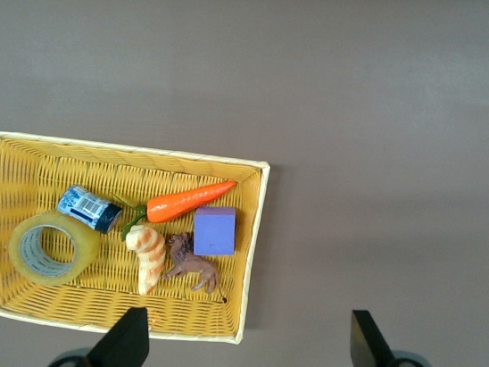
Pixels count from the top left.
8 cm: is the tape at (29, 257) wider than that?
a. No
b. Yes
b
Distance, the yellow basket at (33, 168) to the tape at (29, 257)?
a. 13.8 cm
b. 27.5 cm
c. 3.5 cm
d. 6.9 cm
a
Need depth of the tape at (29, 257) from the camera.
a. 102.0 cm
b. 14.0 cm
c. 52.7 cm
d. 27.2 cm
c
